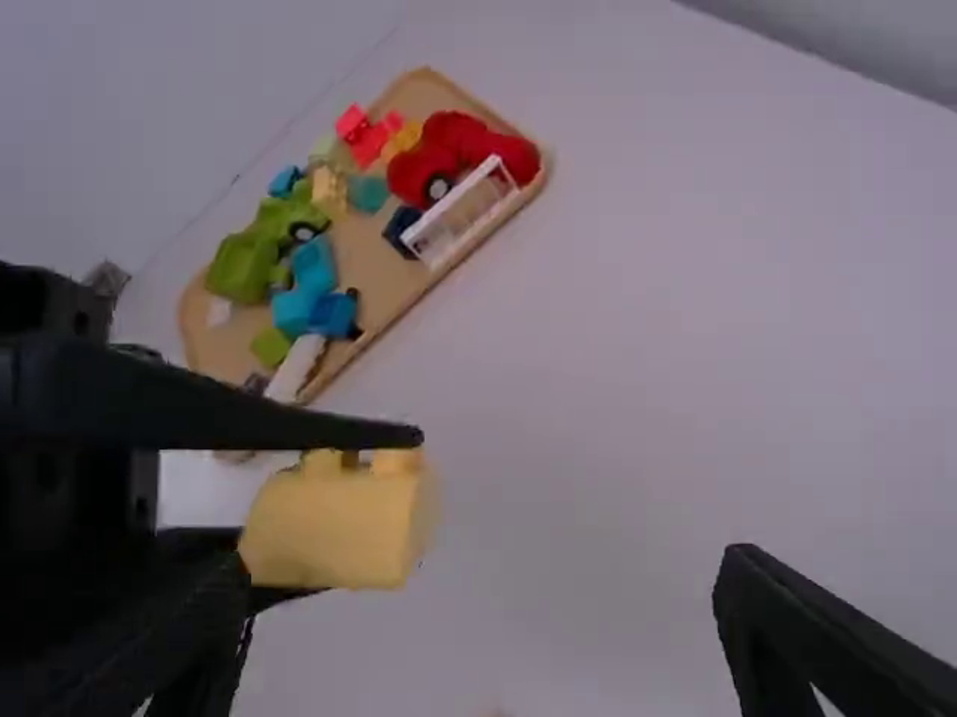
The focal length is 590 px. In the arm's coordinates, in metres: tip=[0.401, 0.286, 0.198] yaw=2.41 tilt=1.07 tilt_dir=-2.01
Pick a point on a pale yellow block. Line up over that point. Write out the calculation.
Pale yellow block: at (334, 522)
Spot straight below the gripper: (722, 667)
Gap right in the image ≈ -0.028 m
Gap up in the image ≈ 0.011 m
Image right, in the arm's axes = (cos(yaw), sin(yaw)) = (cos(2.41), sin(2.41)) = (-0.744, 0.668)
Image up, in the arm's axes = (-sin(yaw), cos(yaw)) = (-0.668, -0.744)
Move = gap right · image right + gap up · image up = -0.028 · (-0.744, 0.668) + 0.011 · (-0.668, -0.744) = (0.013, -0.027) m
Goal = tip + move = (0.401, 0.286) + (0.013, -0.027) = (0.414, 0.259) m
Length of the move = √(0.013² + (-0.027)²) = 0.030 m
Lined up already (within 0.02 m)? 0.030 ≥ 0.02, so no
